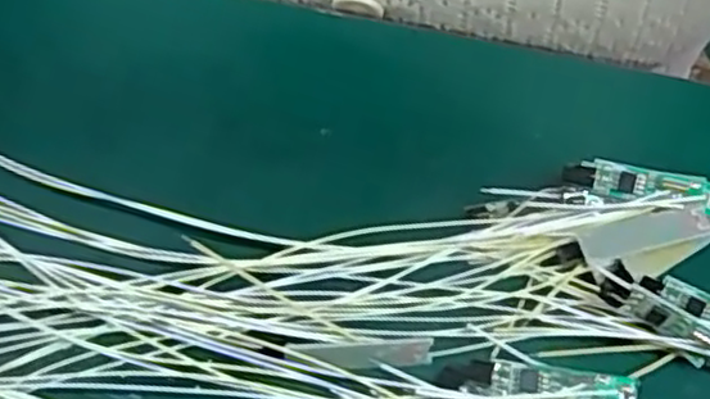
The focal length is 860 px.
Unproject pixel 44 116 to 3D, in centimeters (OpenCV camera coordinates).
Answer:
(-8.0, -2.1, 22.4)

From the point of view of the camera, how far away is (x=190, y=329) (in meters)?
0.193

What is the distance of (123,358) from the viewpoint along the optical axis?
190 millimetres

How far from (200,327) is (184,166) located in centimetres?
4.4

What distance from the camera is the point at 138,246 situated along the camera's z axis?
19.7 centimetres

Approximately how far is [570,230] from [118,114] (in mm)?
118

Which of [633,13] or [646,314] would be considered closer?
[646,314]

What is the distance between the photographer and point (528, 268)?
198 mm

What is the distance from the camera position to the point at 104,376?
18.8 centimetres

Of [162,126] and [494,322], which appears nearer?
[494,322]

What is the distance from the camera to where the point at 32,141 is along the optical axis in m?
0.219

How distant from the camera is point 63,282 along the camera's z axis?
0.194 metres

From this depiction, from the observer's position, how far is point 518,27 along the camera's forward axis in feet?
0.801

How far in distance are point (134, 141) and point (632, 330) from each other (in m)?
0.129

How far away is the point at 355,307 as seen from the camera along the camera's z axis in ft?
0.632

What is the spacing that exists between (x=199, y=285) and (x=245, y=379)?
0.083ft

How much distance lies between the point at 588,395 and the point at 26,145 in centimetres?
14.8

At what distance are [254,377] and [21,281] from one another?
0.193ft

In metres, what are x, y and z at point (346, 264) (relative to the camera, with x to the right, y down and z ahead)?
(-0.002, 0.015, 0.196)

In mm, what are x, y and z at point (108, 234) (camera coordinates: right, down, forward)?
(-57, 8, 201)

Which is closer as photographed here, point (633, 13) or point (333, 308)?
point (333, 308)
